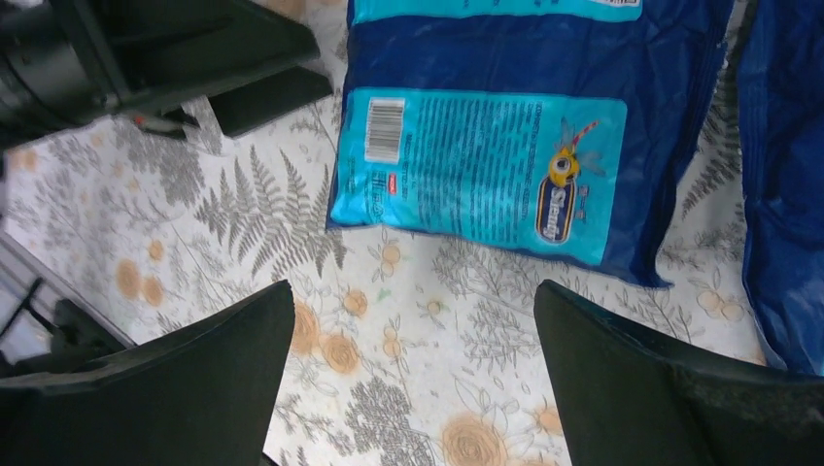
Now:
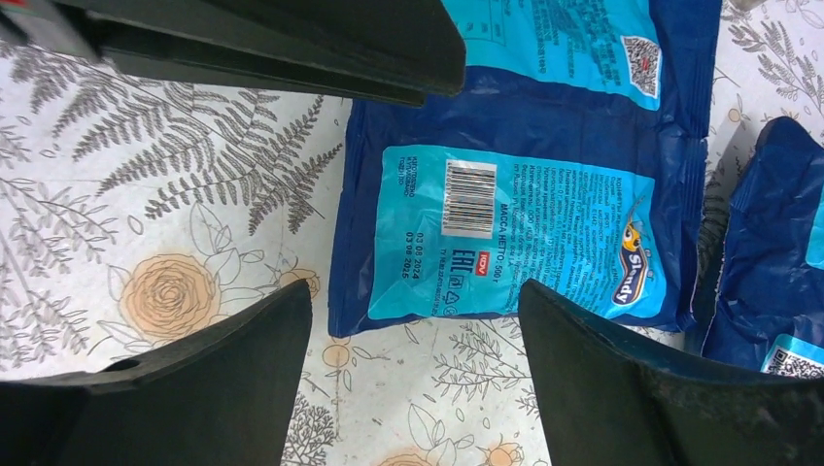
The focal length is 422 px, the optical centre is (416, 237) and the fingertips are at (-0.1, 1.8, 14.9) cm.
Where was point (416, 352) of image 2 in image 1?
[445, 336]
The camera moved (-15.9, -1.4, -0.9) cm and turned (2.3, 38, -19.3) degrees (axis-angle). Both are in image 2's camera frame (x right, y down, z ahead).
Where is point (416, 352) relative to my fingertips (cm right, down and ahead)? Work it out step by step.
In image 1: (445, 336)
Lens distortion: small
With the camera's turn undone = (445, 336) rotated by (-2.3, -38, 19.3) degrees = (83, 329)
Shift in x = 83 - 416 = -333 px
Pixels from centre = 83 - 416 = -333 px
Depth = (focal length · move right - pixels from centre · move ahead) / shift = (422 · (-15.9) - (-333) · (-0.9)) / (-333) = (-6709.8 - 299.7) / (-333) = -7009.5 / (-333) = 21.0 cm
Right of the camera = (x - centre x) · depth / focal length = (416 - 416) · 21.0 / 422 = 0.0 cm
Down from the camera = (y - centre y) · depth / focal length = (352 - 237) · 21.0 / 422 = 5.7 cm
Offset = (right, down, depth) - fingertips = (0.0, 5.7, 21.0) - (-0.1, 1.8, 14.9) = (0.1, 3.9, 6.1) cm
Between the fingers? no
